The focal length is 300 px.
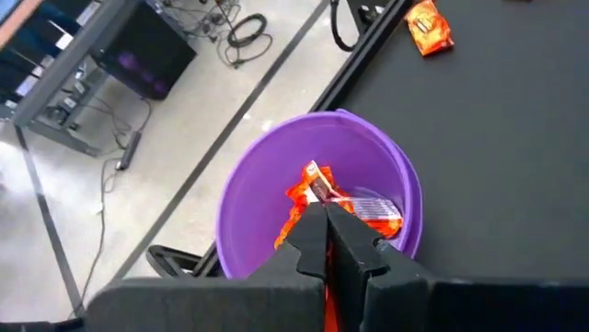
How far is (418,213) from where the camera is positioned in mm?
187

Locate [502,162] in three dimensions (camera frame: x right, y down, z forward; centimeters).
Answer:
(18.4, -0.5, 26.4)

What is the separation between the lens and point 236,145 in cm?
161.1

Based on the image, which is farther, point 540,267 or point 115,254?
point 115,254

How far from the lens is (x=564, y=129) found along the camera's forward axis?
253mm

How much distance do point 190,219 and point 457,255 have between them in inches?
58.11

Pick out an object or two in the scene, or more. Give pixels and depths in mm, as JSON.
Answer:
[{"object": "purple bucket", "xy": [275, 199], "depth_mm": 279}]

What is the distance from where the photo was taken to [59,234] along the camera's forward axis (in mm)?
2076

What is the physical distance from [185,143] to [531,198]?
1836mm

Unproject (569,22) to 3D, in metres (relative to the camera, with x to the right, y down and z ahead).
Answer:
(0.264, -0.142, 0.287)

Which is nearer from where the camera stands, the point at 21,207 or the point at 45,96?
the point at 45,96

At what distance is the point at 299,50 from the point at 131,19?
1.109 metres

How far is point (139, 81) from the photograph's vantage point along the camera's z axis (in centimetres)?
204.8

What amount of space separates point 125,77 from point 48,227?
4.162 feet

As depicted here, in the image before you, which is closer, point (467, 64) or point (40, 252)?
point (467, 64)

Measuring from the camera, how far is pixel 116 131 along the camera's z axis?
2.293 m

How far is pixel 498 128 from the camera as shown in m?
0.277

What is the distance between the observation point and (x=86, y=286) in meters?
1.712
